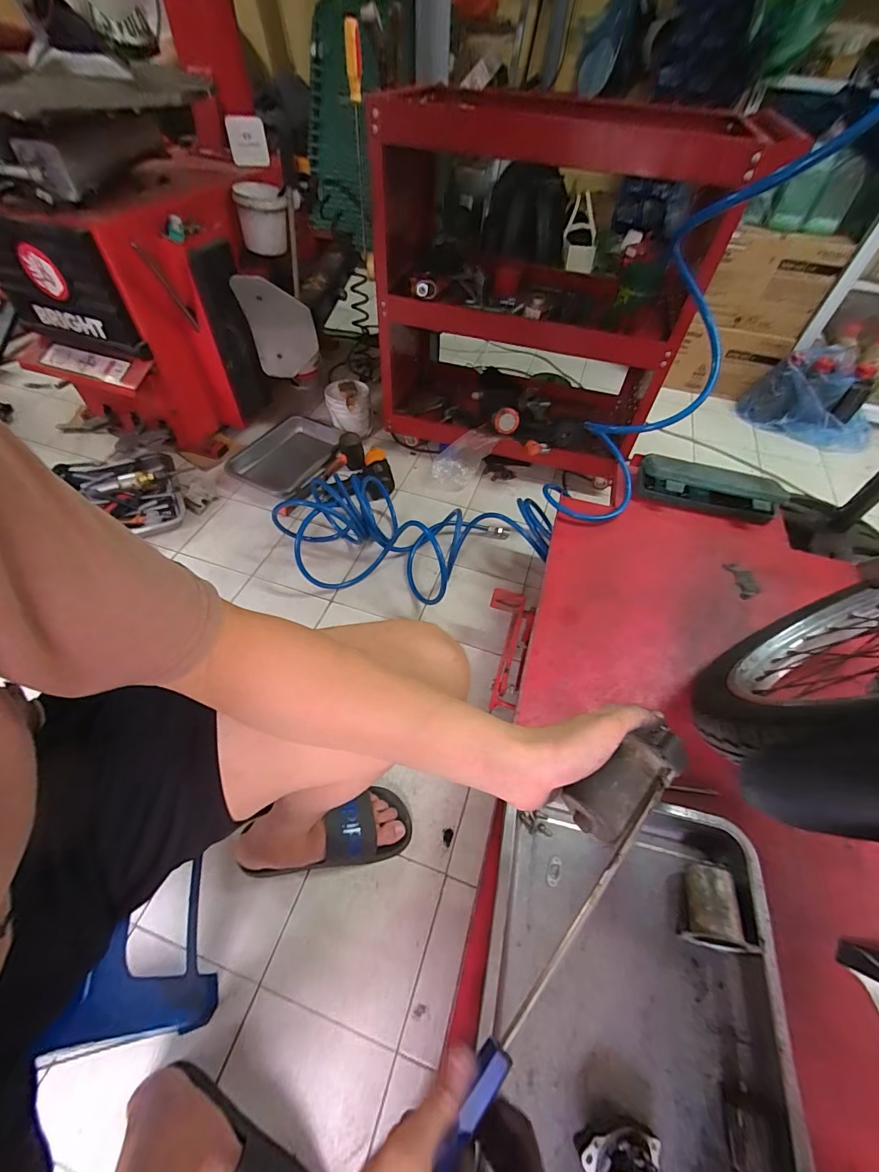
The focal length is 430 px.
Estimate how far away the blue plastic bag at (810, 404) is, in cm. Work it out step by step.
Edge pixels: (737, 413), (864, 413)
Physical size ≈ 41.9 cm
Size in pixels = 864 − 737 = 127 px
Depth = focal length × physical size / size in pixels = 430 × 41.9 / 127 = 141.9 cm
